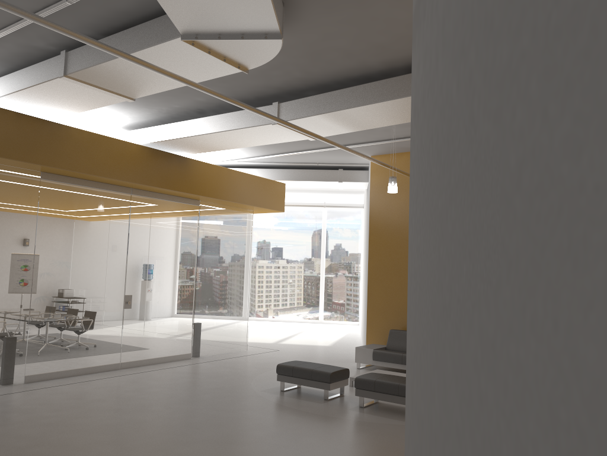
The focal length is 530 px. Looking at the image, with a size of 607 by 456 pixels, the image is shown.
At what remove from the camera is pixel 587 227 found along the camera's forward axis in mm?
866

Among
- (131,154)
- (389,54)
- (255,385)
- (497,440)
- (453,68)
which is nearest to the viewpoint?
(497,440)

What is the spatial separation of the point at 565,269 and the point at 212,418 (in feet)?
20.4

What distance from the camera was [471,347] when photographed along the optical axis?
1652 mm

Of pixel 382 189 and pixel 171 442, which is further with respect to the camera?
pixel 382 189

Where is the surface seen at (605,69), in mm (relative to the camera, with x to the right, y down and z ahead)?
(470, -247, 818)

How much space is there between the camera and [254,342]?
13.7 metres

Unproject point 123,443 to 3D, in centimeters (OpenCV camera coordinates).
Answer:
(-188, 224, 548)

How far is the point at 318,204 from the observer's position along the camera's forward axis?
17242mm

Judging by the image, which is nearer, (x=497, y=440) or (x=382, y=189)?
(x=497, y=440)

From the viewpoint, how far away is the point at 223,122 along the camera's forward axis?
27.4 feet

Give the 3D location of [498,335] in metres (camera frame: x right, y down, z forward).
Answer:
(0.50, 0.28, 1.36)

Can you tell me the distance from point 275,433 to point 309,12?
4.62 meters

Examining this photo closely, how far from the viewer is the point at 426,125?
2829 mm

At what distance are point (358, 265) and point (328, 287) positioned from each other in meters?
1.38

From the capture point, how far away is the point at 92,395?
7445mm

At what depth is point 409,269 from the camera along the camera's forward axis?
342 centimetres

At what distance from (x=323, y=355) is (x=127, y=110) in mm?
6687

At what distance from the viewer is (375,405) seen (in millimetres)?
7486

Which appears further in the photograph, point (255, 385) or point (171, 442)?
point (255, 385)

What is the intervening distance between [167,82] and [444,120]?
497cm

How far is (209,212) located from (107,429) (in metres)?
6.00

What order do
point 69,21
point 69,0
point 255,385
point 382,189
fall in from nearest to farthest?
point 69,0
point 69,21
point 255,385
point 382,189
